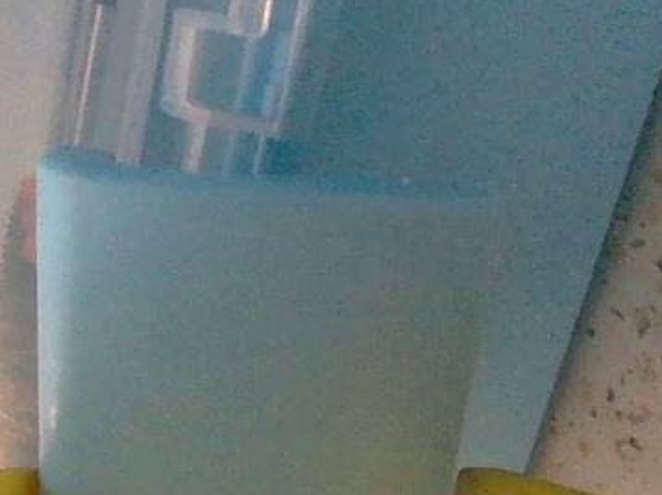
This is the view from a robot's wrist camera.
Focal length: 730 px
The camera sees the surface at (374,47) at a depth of 3.8 inches.
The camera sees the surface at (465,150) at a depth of 4.3 inches.
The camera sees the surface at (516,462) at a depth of 5.5 inches.
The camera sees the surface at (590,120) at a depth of 4.6 inches.
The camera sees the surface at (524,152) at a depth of 4.5 inches.
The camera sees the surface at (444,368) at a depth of 3.2 inches.
